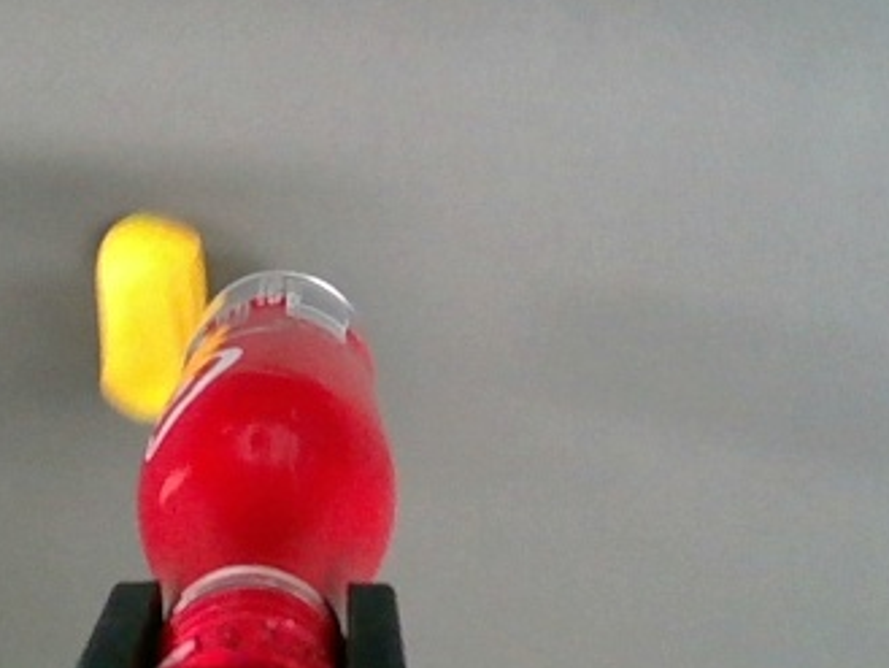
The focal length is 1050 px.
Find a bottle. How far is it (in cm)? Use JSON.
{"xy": [266, 501], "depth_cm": 17.1}
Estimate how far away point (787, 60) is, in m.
0.414
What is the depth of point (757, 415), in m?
0.456
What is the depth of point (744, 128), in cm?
42.1
